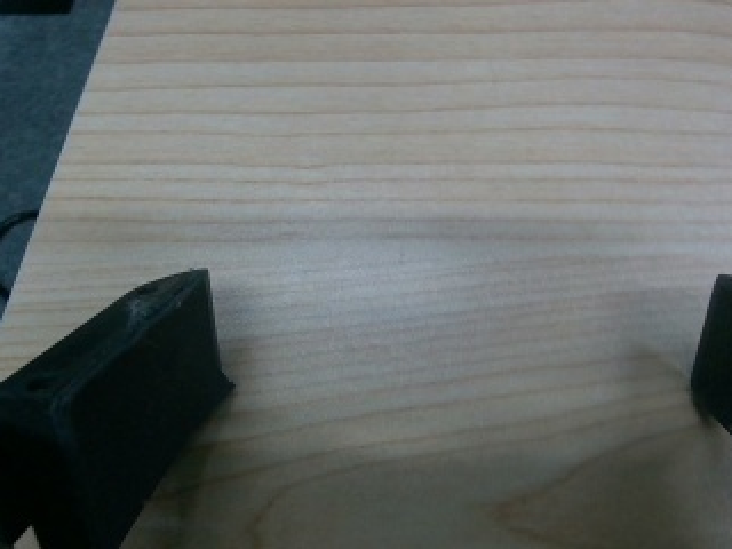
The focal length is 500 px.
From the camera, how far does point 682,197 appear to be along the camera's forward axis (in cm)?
10.8

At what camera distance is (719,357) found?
0.246 feet

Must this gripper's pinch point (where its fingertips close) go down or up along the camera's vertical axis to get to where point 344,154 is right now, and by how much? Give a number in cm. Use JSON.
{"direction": "up", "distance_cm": 3.7}

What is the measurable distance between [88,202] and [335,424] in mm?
78

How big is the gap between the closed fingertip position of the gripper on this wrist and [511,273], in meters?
0.016

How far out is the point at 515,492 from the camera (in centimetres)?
8.6

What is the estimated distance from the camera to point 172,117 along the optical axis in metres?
0.129

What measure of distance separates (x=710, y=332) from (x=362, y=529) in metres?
0.068

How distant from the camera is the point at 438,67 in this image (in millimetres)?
131

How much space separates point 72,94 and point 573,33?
43.27 inches

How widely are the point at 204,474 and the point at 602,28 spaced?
148 millimetres

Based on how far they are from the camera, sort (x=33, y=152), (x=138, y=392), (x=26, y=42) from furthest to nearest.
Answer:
(x=26, y=42) → (x=33, y=152) → (x=138, y=392)

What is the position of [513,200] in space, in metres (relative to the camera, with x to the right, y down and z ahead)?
(0.034, -0.017, 0.112)

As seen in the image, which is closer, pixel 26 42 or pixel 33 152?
pixel 33 152

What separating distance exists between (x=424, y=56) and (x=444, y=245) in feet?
0.192

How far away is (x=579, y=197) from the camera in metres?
0.111

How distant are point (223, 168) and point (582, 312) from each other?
8.8cm

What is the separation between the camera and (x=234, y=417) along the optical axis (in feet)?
0.315

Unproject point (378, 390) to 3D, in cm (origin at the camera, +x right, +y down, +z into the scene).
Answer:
(0.3, 2.2, 9.6)

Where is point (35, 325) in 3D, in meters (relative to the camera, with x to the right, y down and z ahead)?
(-0.067, 0.011, 0.107)

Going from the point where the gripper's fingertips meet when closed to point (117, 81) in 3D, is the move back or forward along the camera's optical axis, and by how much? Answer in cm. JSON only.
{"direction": "forward", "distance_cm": 2.4}

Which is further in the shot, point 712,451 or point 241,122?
point 241,122

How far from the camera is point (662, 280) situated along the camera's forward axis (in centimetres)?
10.0

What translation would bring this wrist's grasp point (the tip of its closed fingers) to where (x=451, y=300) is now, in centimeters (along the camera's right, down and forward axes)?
(-0.2, -0.2, -1.0)

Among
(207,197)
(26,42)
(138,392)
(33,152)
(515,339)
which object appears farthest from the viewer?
(26,42)

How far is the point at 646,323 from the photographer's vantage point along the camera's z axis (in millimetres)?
97

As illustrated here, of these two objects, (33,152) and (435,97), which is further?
(33,152)
